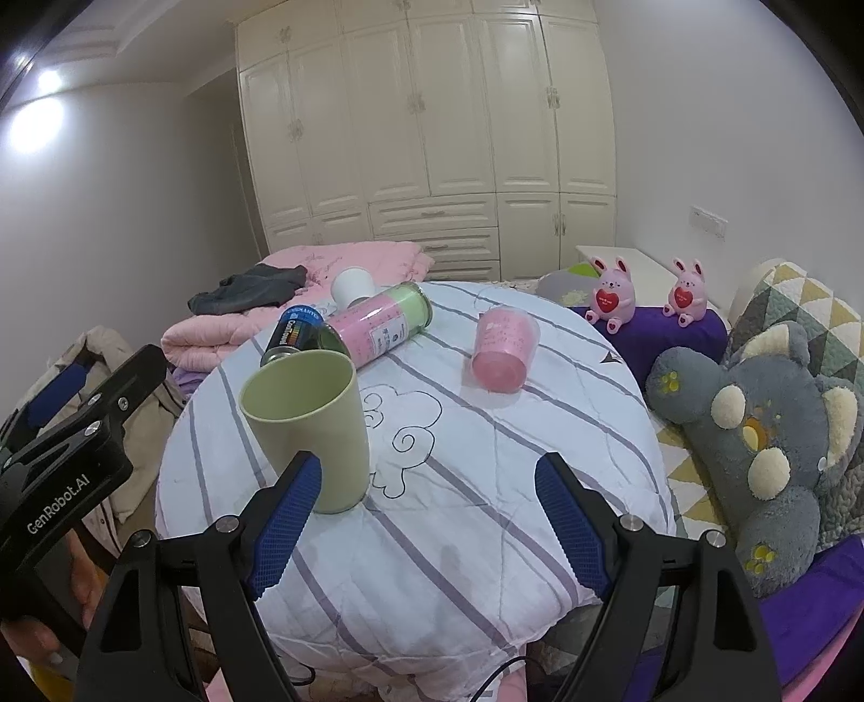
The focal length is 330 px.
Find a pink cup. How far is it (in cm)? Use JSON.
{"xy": [508, 332], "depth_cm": 30.9}
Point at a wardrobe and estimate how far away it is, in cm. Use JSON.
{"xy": [457, 127], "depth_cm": 156.7}
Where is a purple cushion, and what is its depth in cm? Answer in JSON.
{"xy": [652, 332], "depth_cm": 64.8}
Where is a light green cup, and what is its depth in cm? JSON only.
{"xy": [301, 403], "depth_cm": 23.9}
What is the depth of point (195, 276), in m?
2.49
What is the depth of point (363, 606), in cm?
16.4
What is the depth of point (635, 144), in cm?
123.8
